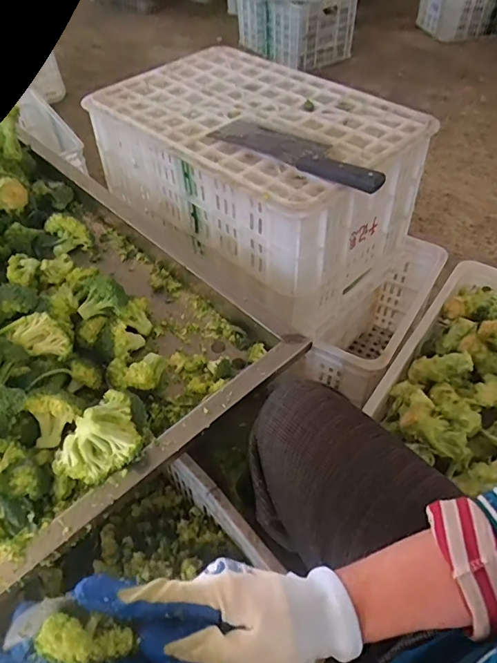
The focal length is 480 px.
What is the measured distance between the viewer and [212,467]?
2.867 feet

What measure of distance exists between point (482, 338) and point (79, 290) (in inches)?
24.95

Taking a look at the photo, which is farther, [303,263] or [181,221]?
[181,221]

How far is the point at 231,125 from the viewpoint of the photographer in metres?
0.790

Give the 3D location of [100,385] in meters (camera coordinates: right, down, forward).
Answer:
(-0.191, 0.069, 0.618)

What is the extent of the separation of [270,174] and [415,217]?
3.369ft

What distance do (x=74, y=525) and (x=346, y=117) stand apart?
0.696 metres

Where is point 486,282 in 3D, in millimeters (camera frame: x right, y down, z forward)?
(463, -96, 934)

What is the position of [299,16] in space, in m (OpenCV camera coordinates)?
(0.258, -1.600, 2.438)

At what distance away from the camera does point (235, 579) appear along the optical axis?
0.306 m

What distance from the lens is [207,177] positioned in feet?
2.370

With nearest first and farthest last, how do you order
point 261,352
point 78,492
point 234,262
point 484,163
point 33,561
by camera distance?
point 33,561 → point 78,492 → point 261,352 → point 234,262 → point 484,163

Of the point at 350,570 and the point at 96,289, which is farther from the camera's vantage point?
the point at 96,289

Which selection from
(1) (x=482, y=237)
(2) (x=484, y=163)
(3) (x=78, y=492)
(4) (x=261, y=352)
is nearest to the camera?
(3) (x=78, y=492)

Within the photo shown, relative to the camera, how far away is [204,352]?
0.656 metres

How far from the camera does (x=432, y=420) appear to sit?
2.232 feet

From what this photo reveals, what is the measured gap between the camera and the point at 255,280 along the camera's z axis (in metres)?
0.770

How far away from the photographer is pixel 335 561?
1.438 feet

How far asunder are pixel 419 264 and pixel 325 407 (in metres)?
0.660

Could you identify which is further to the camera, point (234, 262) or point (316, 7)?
point (316, 7)

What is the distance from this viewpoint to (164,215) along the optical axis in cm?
88.2

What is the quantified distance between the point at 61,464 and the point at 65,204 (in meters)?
0.582

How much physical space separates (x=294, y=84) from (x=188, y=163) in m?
0.323
